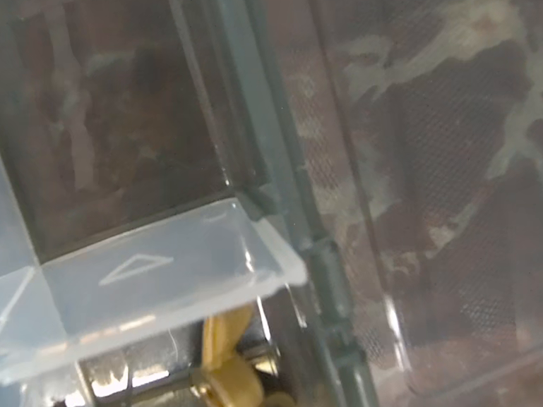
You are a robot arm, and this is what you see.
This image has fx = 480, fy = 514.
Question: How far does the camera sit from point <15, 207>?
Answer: 123 mm

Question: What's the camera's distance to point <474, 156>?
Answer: 157 mm

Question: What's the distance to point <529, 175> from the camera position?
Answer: 162 mm

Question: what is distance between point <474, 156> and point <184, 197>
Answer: 85 mm

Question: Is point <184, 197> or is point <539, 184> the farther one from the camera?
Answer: point <539, 184>

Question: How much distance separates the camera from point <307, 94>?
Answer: 140 mm

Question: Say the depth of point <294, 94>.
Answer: 139 mm

